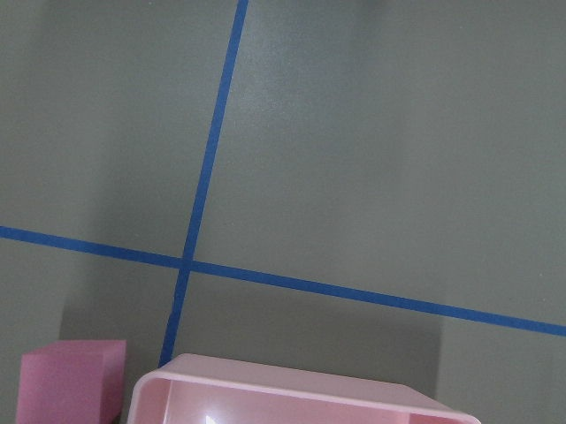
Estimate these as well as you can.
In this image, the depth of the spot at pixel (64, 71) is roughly 391 millimeters.
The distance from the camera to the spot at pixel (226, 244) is 390 millimeters.
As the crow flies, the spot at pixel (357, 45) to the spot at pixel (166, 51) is 195 millimeters.
